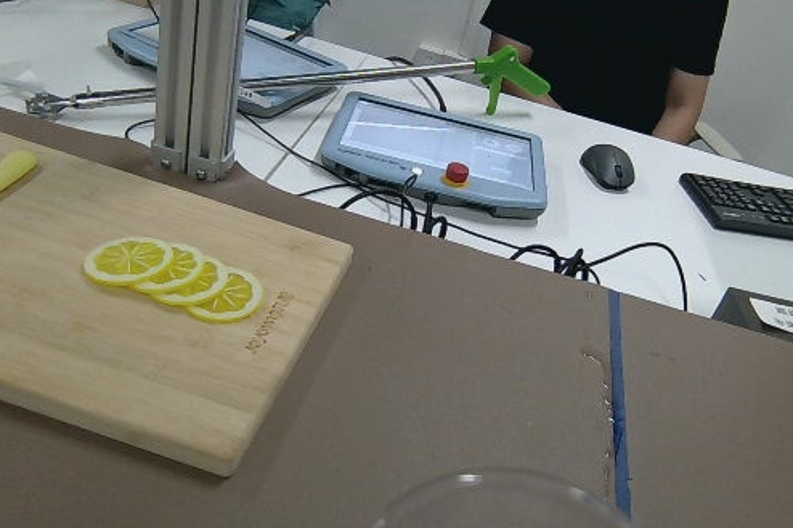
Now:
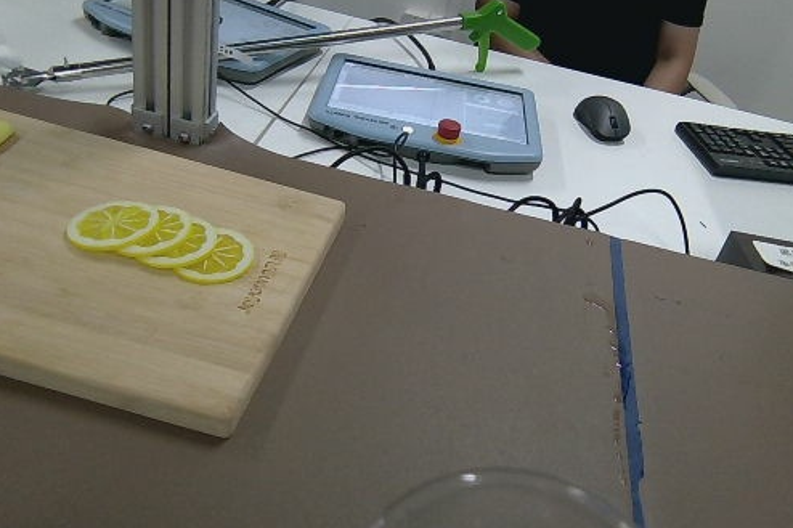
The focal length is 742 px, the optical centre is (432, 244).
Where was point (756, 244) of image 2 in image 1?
[753, 302]
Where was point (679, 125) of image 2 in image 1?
[683, 177]
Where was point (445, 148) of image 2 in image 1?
[452, 191]
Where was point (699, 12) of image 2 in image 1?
[710, 61]
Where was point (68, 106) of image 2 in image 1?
[90, 138]
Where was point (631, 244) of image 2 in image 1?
[630, 298]
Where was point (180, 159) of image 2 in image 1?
[196, 196]
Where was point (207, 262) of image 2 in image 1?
[218, 301]
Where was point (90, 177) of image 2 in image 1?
[109, 211]
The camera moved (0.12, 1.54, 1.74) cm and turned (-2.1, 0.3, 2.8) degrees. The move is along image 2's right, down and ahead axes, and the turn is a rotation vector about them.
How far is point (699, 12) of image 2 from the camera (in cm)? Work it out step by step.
Match in image 1: (710, 61)
Lens distortion: small
Without the rotation = (710, 61) rotated by (2.1, -0.3, -2.8) degrees = (698, 19)
Disparity in y = 19 - 12 = 7 px, too small to triangulate
Estimated depth ≈ 154.1 cm
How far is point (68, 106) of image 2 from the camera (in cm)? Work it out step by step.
Match in image 1: (90, 138)
Lens distortion: small
Without the rotation = (90, 138) rotated by (2.1, -0.3, -2.8) degrees = (78, 127)
Disparity in y = 127 - 106 = 21 px
Pixels from centre = 127 - 244 = -117 px
Depth = (focal length · move down - pixels from centre · move ahead) / disparity = (742 · 1.54 - (-117) · 1.74) / 21 = (1142.68 - (-203.58)) / 21 = 1346.26 / 21 = 64.1 cm
